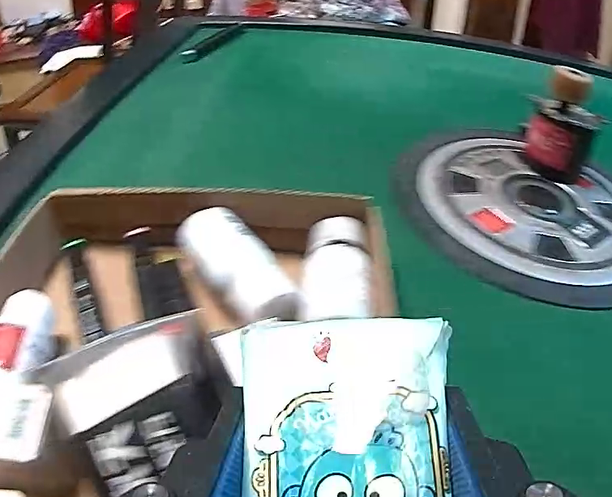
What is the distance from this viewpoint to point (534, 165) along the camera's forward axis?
1.263ft

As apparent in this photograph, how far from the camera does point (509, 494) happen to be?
7.5cm

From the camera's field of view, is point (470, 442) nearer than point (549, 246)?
Yes

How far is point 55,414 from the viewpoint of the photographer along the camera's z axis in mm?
174

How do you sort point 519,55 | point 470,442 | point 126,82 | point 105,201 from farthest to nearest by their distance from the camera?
point 519,55
point 126,82
point 105,201
point 470,442

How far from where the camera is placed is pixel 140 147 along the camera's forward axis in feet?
1.322

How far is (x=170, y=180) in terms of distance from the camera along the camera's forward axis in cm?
36.6

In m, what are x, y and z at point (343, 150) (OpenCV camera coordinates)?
(0.030, -0.080, 0.403)

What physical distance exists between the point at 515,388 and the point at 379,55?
488mm

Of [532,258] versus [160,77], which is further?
[160,77]

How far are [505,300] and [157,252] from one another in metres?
0.208

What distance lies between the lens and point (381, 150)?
40.5cm

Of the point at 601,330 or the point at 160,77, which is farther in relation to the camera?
the point at 160,77

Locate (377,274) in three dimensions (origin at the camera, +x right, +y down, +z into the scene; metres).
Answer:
(0.035, 0.013, 0.240)

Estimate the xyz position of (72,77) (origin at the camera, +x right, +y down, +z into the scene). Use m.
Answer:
(-0.686, -0.501, 1.282)

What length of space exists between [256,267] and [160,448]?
11.6cm

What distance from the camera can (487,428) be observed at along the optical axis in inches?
8.34

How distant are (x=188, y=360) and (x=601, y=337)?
231 millimetres

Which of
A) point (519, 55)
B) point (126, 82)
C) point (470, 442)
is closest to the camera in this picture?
point (470, 442)

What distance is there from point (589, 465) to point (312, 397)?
0.174 meters

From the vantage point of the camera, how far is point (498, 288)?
0.286 metres

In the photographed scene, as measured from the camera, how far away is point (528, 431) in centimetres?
20.9

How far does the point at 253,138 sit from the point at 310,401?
1.118ft
